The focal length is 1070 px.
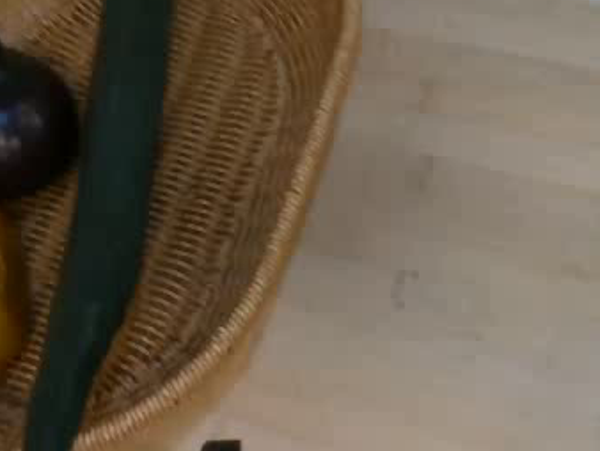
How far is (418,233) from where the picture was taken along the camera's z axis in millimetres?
554

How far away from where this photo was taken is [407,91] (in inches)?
23.54

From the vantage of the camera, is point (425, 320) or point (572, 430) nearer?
point (572, 430)

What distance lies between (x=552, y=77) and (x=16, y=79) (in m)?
0.28

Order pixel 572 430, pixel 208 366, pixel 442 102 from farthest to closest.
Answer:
1. pixel 442 102
2. pixel 572 430
3. pixel 208 366

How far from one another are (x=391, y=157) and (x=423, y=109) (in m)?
0.04

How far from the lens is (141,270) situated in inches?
20.02

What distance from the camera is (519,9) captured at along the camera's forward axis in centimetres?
61.5

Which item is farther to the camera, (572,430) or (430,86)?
(430,86)

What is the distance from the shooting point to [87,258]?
48.7 cm

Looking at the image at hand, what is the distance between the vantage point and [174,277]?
0.55m

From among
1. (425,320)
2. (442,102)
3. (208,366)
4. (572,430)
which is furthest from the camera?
(442,102)

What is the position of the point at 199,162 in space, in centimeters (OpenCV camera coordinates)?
(-5.4, -3.4, 58.1)

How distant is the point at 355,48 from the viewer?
0.52 m

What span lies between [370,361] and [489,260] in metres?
0.08

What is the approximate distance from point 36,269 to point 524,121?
270 mm

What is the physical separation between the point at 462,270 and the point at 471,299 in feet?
0.05

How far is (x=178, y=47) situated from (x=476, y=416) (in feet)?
0.89

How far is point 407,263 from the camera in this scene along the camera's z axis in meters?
0.55

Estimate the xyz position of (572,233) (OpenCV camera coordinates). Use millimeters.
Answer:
(136, 4, 542)

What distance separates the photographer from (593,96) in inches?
22.83

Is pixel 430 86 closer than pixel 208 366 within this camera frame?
No

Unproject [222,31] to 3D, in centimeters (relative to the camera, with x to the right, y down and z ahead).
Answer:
(-4.4, -11.1, 62.1)
